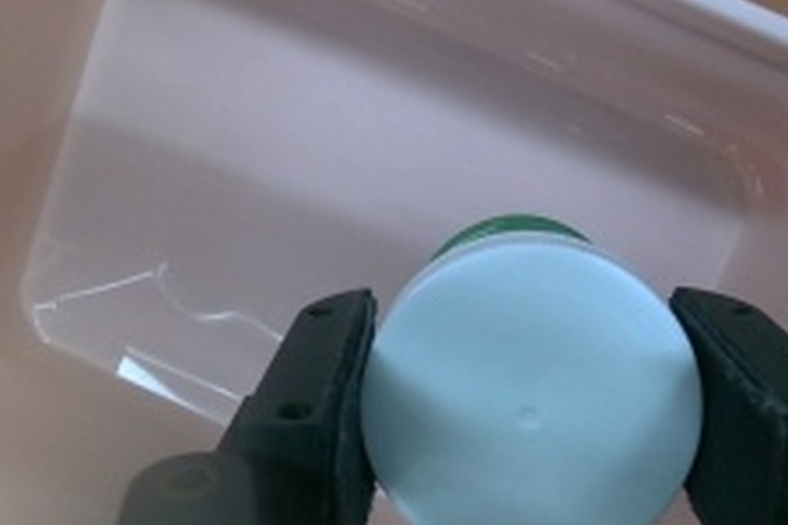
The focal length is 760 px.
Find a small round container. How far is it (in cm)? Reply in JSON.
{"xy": [530, 383], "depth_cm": 8.7}
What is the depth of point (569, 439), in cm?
8.7
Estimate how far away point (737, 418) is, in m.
0.080
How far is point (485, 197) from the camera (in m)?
0.232
